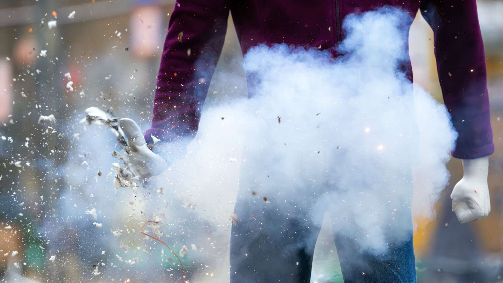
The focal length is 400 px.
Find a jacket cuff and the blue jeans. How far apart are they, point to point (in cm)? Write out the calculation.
Jacket cuff: at (474, 152), depth ≈ 89.6 cm
Blue jeans: at (295, 242), depth ≈ 87.5 cm
Difference in the image plane ≈ 45.2 cm
Depth difference = 89.6 - 87.5 = 2.1 cm
Straight-line distance = sqrt(difference in the image plane^2 + depth difference^2) = sqrt(45.2^2 + 2.1^2) = 45.2 cm
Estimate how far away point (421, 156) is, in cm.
93.0
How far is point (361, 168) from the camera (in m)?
0.893
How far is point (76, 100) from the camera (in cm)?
104.0
